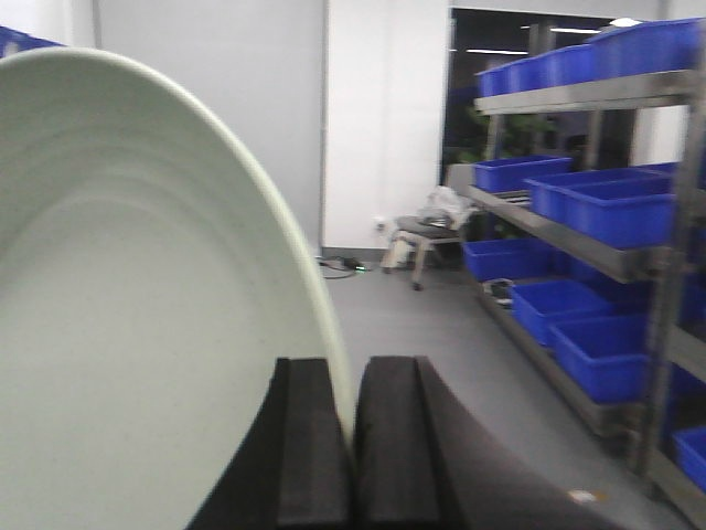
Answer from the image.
The spot at column 106, row 89 closer than 30 cm to the lens? Return a boolean. Answer: true
Please report the distance between the lens and the spot at column 173, row 198. Round it. Reply in plain English. Answer: The distance between the lens and the spot at column 173, row 198 is 16 cm.
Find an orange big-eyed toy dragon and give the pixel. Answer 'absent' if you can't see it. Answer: absent
The green plate at pixel column 132, row 310 is how far from the camera? Round it. Reply in plain English. Answer 'absent' if you can't see it. Answer: The depth of the green plate at pixel column 132, row 310 is 16 cm.
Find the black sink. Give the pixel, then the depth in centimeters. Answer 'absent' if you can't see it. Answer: absent
